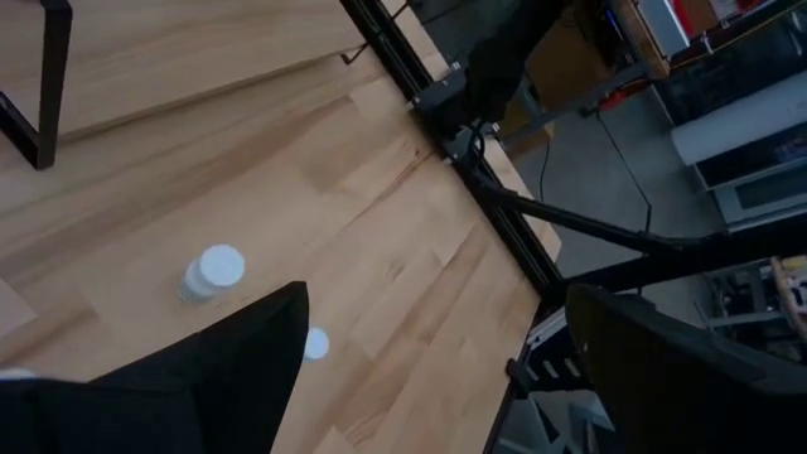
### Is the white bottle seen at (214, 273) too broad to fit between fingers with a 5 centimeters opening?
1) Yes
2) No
2) No

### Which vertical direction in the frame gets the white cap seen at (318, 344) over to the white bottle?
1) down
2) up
2) up

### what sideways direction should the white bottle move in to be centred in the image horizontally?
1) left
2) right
2) right

